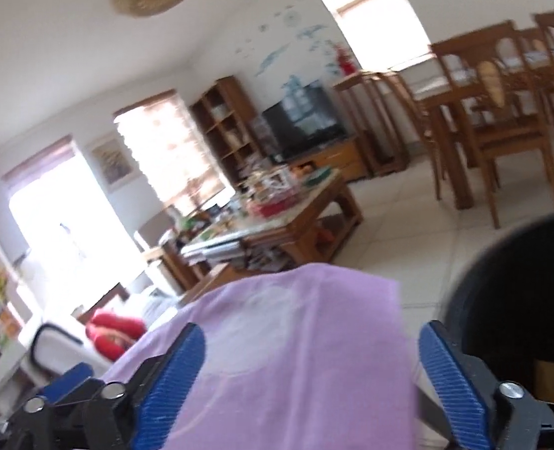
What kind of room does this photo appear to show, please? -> It shows a home living room that opens onto a dining area.
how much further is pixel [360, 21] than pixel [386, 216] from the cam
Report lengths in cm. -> Approx. 63 centimetres
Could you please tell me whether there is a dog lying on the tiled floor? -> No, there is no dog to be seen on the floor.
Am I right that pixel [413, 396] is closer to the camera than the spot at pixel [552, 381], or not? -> Yes
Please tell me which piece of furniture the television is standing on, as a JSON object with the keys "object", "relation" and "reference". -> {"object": "television", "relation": "on", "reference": "wooden cabinet"}
